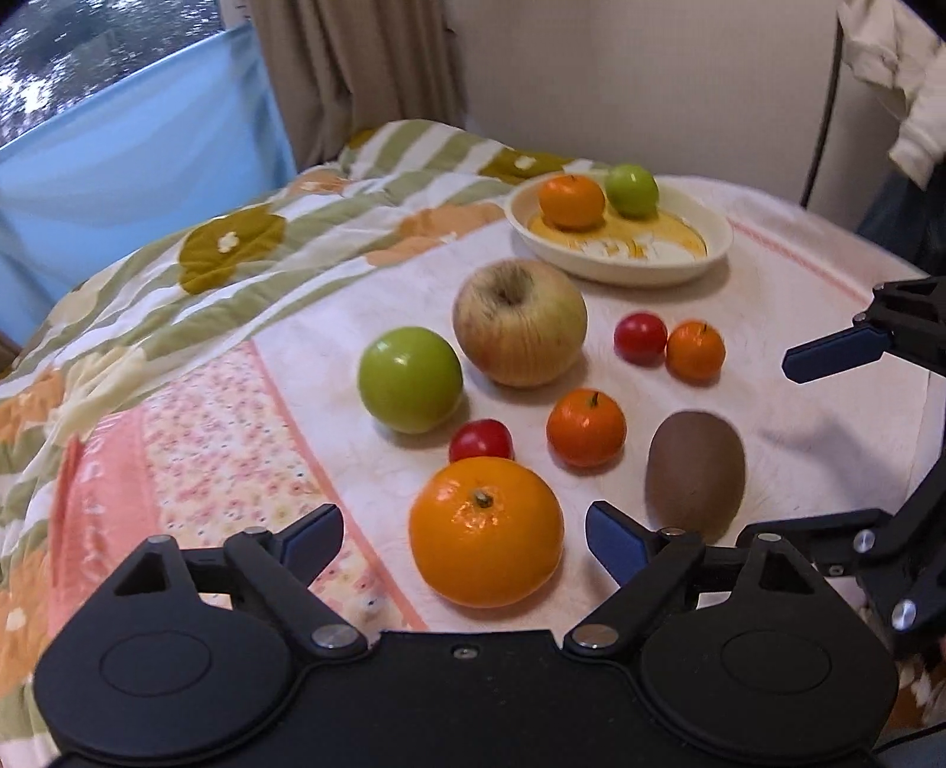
Query: Direction check: does moving the large orange seen at column 486, row 533 to the pink floral towel seen at column 194, row 448 mean going left or right in the image?
Result: Left.
Query: From what you can see, is the large orange seen at column 486, row 533 too wide to fit between fingers opened to 0.048 m? Reply YES or NO.
Result: YES.
Query: Answer farther or closer: relative to the camera, which way must the cream bowl seen at column 703, row 263 move to reach the large orange seen at column 486, row 533?
Result: Closer.
Query: Answer farther or closer: relative to the camera, which way must the large orange seen at column 486, row 533 move to reach the pink floral towel seen at column 194, row 448?
Result: Farther.
Query: To bring the cream bowl seen at column 703, row 263 to the pink floral towel seen at column 194, row 448, should the robot move it toward the left or the right side of the image?
Result: Left.
Query: Should the small green apple seen at column 633, row 188 be slid right or left to be centred horizontally, assuming the camera doesn't move?
Result: Left.
Query: The big yellow-red apple seen at column 520, row 323 is fixed. To meet it, should the small green apple seen at column 633, row 188 go farther from the camera or closer to the camera? Reply with one of those two words.
Result: Closer.
Query: In this image, would the big yellow-red apple seen at column 520, row 323 be right or left of the cream bowl seen at column 703, row 263?
Result: Left.
